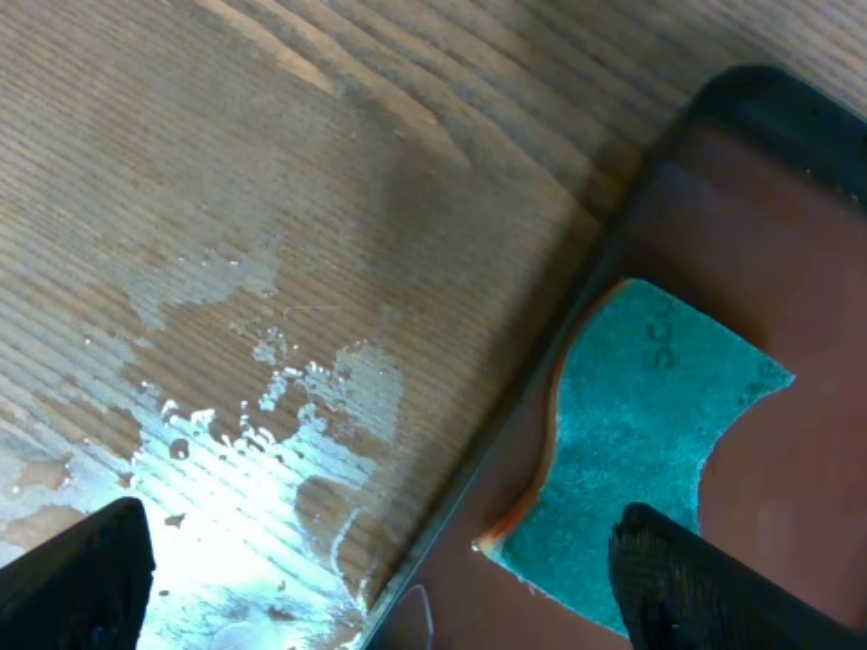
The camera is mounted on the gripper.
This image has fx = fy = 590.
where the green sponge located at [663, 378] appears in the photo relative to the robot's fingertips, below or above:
above
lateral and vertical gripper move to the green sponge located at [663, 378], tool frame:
0.099 metres right / 0.035 metres down
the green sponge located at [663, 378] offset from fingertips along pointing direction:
0.106 metres
